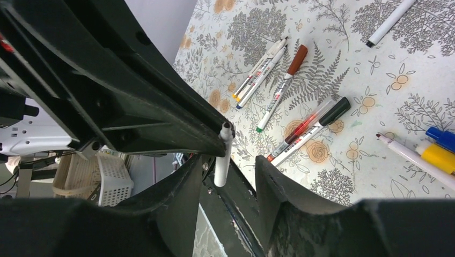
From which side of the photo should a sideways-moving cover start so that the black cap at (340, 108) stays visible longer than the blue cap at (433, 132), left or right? Right
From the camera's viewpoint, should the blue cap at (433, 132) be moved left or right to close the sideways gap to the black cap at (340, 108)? Left
